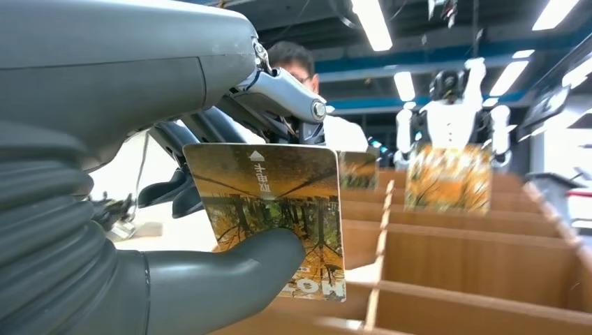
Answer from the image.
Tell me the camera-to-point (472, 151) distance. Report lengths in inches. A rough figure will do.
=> 8
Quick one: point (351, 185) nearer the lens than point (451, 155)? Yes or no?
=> no
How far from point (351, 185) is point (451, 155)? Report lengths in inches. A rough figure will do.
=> 3
